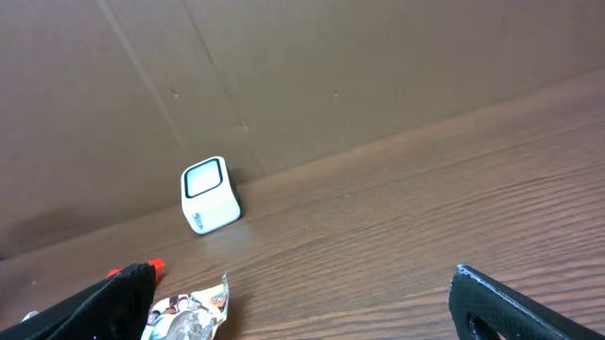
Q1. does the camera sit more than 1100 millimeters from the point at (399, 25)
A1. no

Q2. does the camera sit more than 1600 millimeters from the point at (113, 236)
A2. no

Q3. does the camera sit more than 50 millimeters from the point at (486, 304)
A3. yes

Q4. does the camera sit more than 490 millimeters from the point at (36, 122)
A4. yes

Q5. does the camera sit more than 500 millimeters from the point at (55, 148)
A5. yes

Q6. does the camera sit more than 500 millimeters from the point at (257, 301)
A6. no

